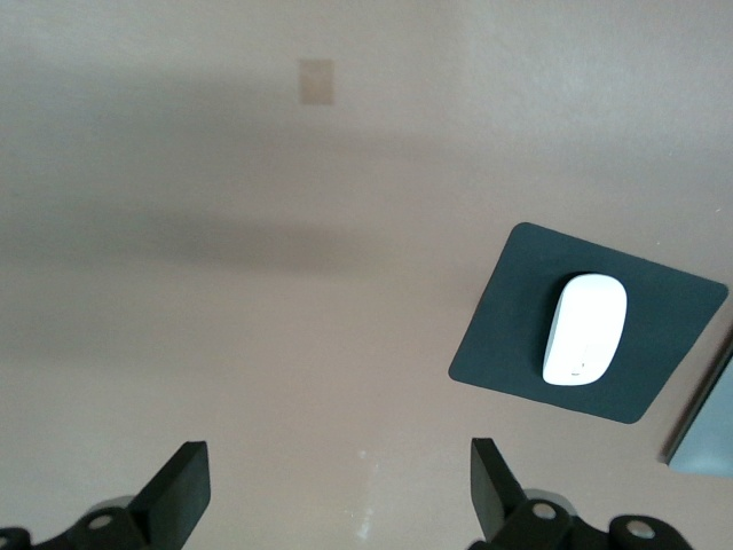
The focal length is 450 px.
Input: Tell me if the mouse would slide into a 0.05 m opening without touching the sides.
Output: No
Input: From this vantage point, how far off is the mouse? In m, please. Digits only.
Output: 0.367
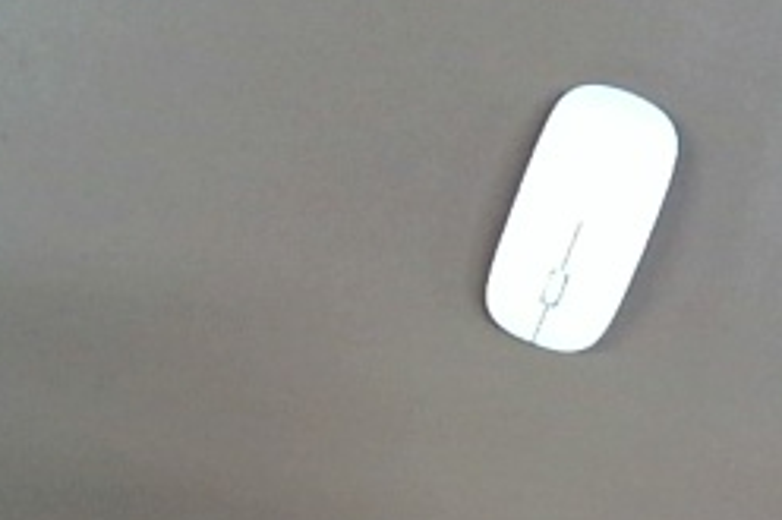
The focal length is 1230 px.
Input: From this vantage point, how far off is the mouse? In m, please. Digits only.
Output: 0.516
